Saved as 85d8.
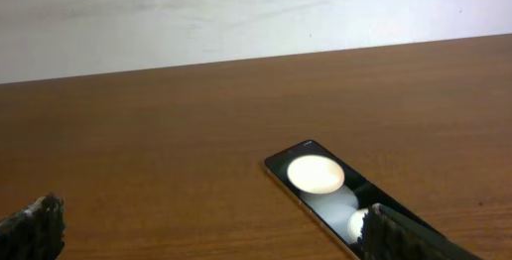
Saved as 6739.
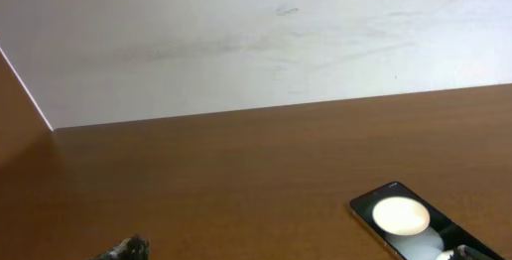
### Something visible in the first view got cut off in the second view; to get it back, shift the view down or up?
Down

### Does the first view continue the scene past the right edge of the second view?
Yes

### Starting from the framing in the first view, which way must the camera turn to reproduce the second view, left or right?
Left

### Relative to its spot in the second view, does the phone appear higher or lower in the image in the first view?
Higher

